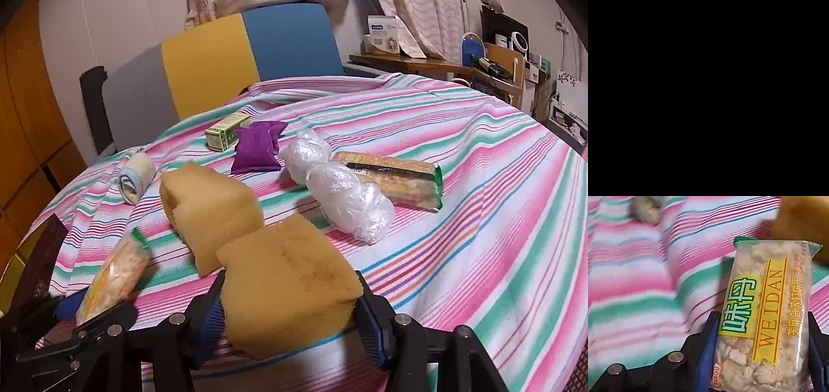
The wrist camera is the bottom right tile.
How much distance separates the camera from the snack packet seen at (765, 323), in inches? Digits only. 3.8
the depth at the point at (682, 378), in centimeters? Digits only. 7.9
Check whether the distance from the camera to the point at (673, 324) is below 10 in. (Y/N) Y
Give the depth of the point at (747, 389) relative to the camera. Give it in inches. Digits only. 3.5
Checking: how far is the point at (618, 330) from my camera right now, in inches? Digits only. 5.5
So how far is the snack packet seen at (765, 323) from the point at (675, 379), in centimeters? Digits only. 4.9
